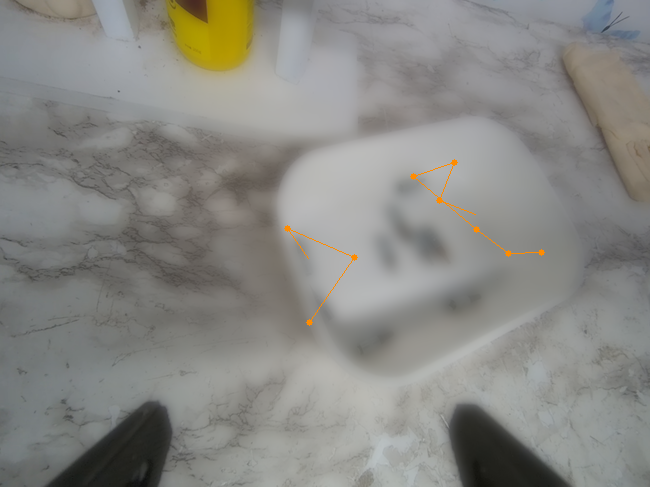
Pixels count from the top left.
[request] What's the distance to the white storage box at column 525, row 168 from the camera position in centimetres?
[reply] approx. 29.4 cm
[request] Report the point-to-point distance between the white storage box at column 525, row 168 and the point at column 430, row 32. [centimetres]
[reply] approx. 24.1 cm
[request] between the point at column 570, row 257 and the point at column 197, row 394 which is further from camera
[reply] the point at column 570, row 257
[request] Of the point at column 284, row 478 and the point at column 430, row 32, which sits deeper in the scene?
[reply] the point at column 430, row 32
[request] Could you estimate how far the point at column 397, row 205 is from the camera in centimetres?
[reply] approx. 30.9 cm
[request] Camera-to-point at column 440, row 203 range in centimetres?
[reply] approx. 32.7 cm
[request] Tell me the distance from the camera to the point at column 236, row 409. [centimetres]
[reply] approx. 21.3 cm
